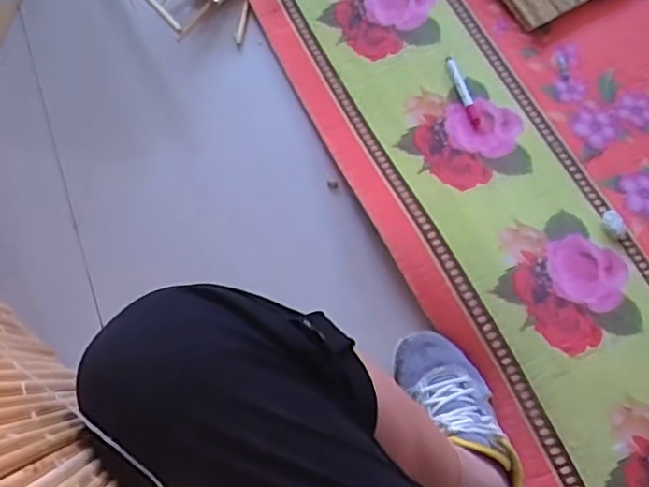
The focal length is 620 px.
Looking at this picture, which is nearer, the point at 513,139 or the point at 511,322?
the point at 511,322

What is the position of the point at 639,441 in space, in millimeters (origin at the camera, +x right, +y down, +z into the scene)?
(337, 212, 662)

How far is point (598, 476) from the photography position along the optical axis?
2.085ft

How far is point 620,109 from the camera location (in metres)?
0.81

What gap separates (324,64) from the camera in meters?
0.85

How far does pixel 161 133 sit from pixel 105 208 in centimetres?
12.5

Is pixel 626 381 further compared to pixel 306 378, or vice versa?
pixel 626 381

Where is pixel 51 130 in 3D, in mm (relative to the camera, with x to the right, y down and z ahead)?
(-369, -152, 835)

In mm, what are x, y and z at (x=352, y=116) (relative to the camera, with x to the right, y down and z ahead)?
(36, -167, 815)

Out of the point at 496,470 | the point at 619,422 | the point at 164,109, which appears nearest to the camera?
the point at 496,470

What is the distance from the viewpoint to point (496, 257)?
71.4 centimetres

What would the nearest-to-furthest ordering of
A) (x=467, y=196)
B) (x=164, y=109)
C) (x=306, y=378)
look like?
(x=306, y=378) < (x=467, y=196) < (x=164, y=109)

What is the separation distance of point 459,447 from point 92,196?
55.0 cm

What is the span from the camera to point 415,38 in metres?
0.85

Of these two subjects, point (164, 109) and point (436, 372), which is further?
point (164, 109)

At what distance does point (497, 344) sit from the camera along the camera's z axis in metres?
0.69

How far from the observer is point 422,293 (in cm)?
72.0

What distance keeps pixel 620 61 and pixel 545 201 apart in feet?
0.78

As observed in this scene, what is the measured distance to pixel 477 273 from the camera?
711 mm

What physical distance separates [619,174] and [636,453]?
0.33 meters

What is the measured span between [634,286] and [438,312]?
230 millimetres

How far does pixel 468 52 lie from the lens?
0.85 m

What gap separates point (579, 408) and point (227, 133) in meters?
0.54
